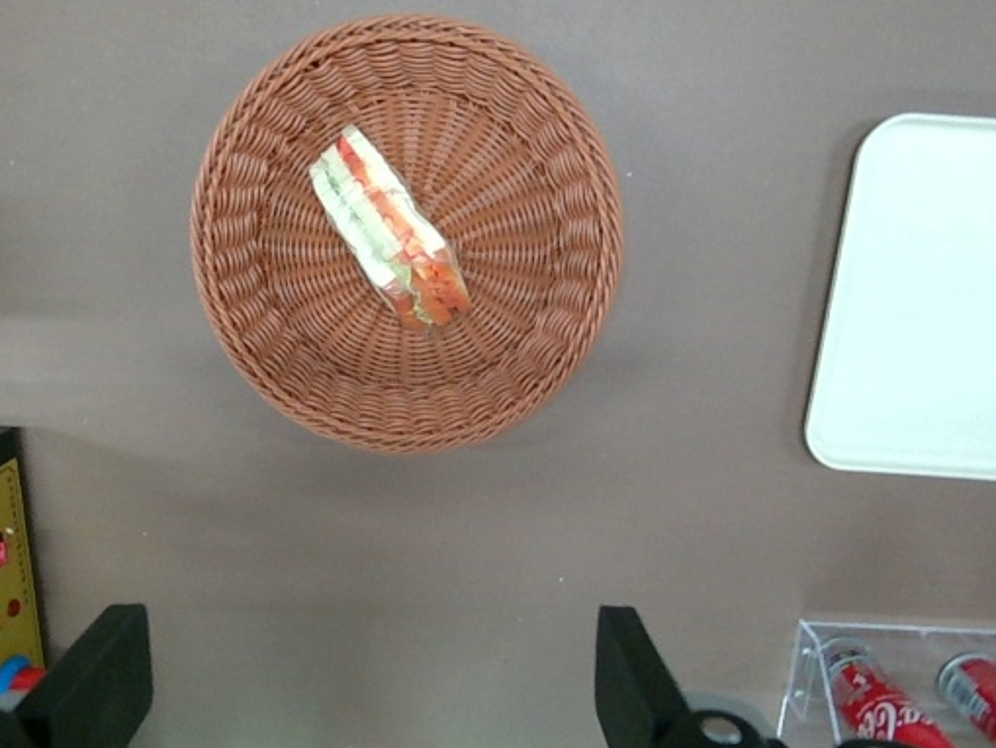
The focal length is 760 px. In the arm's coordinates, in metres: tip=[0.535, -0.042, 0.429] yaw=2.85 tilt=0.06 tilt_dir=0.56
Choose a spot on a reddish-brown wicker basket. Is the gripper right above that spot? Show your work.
Reddish-brown wicker basket: pixel (531, 288)
Spot straight below the gripper: (438, 328)
Error right in the image ≈ 0.068 m
Error up in the image ≈ 0.028 m
Image right, in the arm's axes = (cos(yaw), sin(yaw)) = (cos(2.85), sin(2.85)) = (-0.958, 0.287)
Image up, in the arm's axes = (-sin(yaw), cos(yaw)) = (-0.287, -0.958)
Move = error right * image right + error up * image up = 0.068 * (-0.958, 0.287) + 0.028 * (-0.287, -0.958) = (-0.073, -0.007) m
Target = tip + move = (0.535, -0.042) + (-0.073, -0.007) = (0.462, -0.049) m
Length of the move = sqrt((-0.073)^2 + (-0.007)^2) = 0.073 m
Lined up (within 0.02 m)? 0.073 >= 0.02, so no
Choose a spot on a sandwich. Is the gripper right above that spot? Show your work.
Sandwich: pixel (390, 232)
Spot straight below the gripper: (438, 328)
Error right in the image ≈ -0.026 m
Error up in the image ≈ 0.073 m
Image right, in the arm's axes = (cos(yaw), sin(yaw)) = (cos(2.85), sin(2.85)) = (-0.958, 0.287)
Image up, in the arm's axes = (-sin(yaw), cos(yaw)) = (-0.287, -0.958)
Move = error right * image right + error up * image up = -0.026 * (-0.958, 0.287) + 0.073 * (-0.287, -0.958) = (0.004, -0.077) m
Target = tip + move = (0.535, -0.042) + (0.004, -0.077) = (0.539, -0.119) m
Length of the move = sqrt(0.004^2 + (-0.077)^2) = 0.077 m
Lined up (within 0.02 m)? 0.077 >= 0.02, so no
